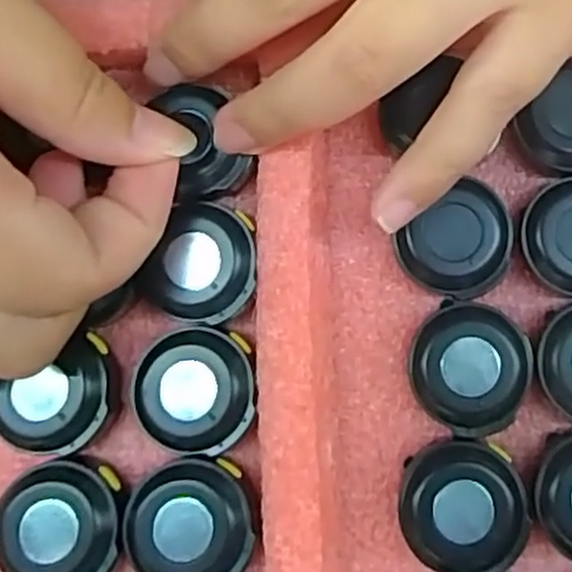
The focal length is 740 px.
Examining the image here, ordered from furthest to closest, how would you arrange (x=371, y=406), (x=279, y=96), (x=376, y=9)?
(x=371, y=406), (x=279, y=96), (x=376, y=9)

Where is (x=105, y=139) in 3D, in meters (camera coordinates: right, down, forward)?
(-0.039, -0.033, 0.167)

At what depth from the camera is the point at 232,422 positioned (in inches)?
7.37

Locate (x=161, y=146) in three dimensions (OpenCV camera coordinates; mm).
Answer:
(-28, -33, 174)

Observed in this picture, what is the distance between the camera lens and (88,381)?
0.194 metres

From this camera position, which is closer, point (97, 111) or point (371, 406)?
point (97, 111)

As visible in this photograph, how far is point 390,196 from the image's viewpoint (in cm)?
16.4

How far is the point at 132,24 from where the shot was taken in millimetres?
194

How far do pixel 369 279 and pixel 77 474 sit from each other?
0.084m

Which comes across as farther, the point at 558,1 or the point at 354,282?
the point at 354,282

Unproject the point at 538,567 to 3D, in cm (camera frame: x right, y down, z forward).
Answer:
(6.1, 6.7, 18.2)

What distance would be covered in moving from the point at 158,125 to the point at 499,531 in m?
0.122

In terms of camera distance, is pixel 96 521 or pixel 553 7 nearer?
pixel 553 7

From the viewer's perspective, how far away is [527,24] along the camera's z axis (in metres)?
0.146

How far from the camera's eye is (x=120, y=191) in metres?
0.175

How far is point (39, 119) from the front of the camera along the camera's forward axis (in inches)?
6.30

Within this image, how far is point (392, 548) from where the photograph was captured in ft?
0.615

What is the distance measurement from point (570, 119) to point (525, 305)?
49mm

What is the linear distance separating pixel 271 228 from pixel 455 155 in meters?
0.052

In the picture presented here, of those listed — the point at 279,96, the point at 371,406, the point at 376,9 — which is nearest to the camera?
the point at 376,9

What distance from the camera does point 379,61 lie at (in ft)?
0.475

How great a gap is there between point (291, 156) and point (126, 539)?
3.84 inches

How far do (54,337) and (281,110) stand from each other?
0.230 feet
